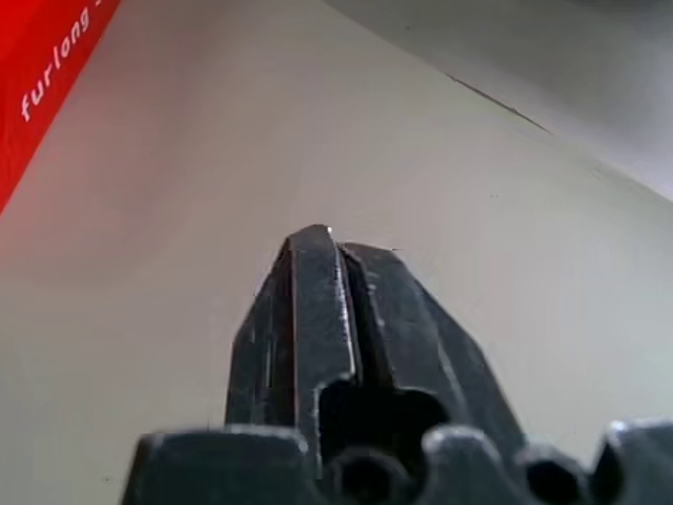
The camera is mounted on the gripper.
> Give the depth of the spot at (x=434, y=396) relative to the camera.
Estimated at 2.6 in.
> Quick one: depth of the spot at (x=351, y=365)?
That's 2.7 in.
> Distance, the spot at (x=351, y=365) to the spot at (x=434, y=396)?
Approximately 0.4 in.
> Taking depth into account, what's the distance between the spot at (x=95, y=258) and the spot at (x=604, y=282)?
roughly 7.1 in
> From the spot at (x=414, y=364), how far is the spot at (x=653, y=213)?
~8.0 in
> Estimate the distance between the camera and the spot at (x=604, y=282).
Depth: 8.3 in.
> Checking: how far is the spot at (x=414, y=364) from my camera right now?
2.7 in.
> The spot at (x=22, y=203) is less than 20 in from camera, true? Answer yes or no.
yes
